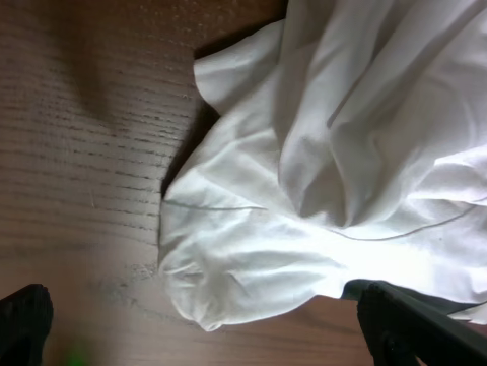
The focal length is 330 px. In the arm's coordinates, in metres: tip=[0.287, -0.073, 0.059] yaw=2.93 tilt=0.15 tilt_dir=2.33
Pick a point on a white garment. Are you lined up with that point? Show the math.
White garment: pixel (351, 179)
Going straight down, the gripper lands at: (187, 190)
Gap right in the image ≈ 0.062 m
Gap up in the image ≈ 0.015 m
Image right, in the arm's axes = (cos(yaw), sin(yaw)) = (cos(2.93), sin(2.93)) = (-0.978, 0.210)
Image up, in the arm's axes = (-sin(yaw), cos(yaw)) = (-0.210, -0.978)
Move = gap right × image right + gap up × image up = 0.062 × (-0.978, 0.210) + 0.015 × (-0.210, -0.978) = (-0.064, -0.002) m
Target = tip + move = (0.287, -0.073) + (-0.064, -0.002) = (0.223, -0.075) m
Length of the move = √((-0.064)² + (-0.002)²) = 0.064 m
Lined up (within 0.02 m)? 0.064 ≥ 0.02, so no
